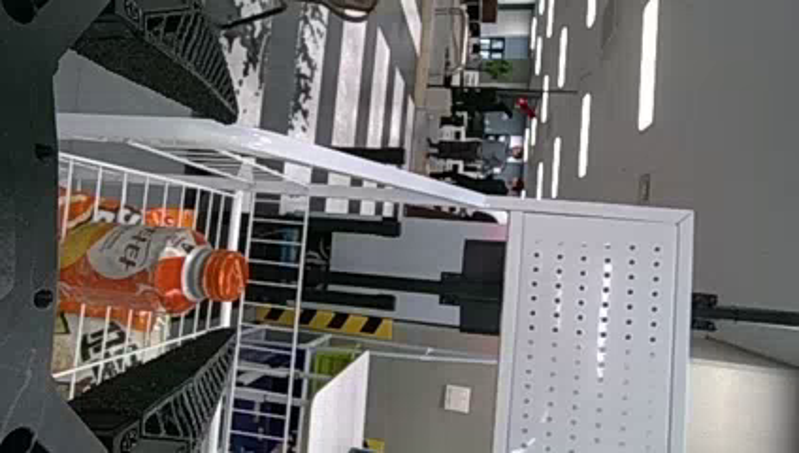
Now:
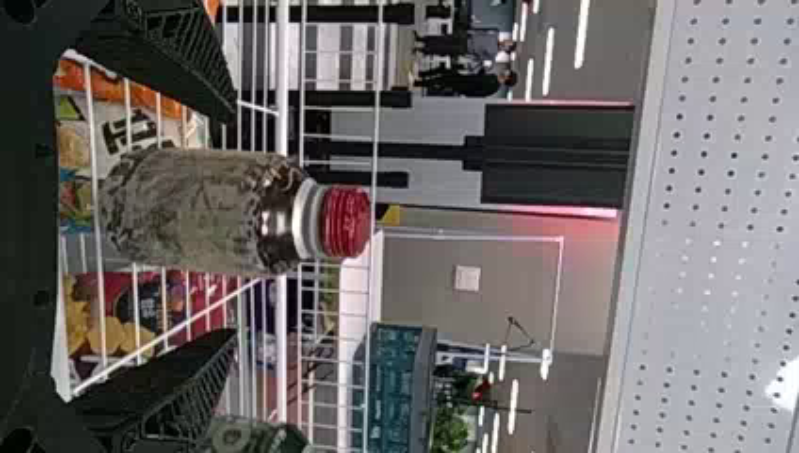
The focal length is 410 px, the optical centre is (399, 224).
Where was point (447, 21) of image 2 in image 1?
[460, 129]
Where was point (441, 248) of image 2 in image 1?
[429, 368]
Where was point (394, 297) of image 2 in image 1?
[384, 413]
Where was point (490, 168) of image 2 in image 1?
[466, 303]
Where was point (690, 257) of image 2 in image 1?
out of view
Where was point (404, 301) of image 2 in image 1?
[393, 418]
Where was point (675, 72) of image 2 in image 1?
[523, 322]
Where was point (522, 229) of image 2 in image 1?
hidden
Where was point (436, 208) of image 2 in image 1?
[427, 324]
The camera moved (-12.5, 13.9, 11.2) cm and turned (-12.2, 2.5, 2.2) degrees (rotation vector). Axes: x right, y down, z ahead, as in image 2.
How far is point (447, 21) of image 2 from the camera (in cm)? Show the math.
Same point in image 1: (460, 129)
Lens distortion: small
Without the rotation = (460, 129) rotated by (12.2, -2.5, -2.2) degrees = (440, 29)
Parallax in y = 29 − 21 = 8 px, too small to triangulate
Depth ≈ 799.9 cm
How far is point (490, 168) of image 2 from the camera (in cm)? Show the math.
Same point in image 1: (466, 303)
Lens distortion: small
Without the rotation = (466, 303) rotated by (12.2, -2.5, -2.2) degrees = (448, 212)
Parallax in y = 212 − 168 = 44 px
Pixels from centre = 212 − 224 = -12 px
Depth = (focal length × move down − pixels from centre × move ahead) ÷ parallax = (410 × 13.9 − (-12) × 11.2) ÷ 44 = (5699 − (-134.4)) ÷ 44 = 5833.4 ÷ 44 = 132.6 cm
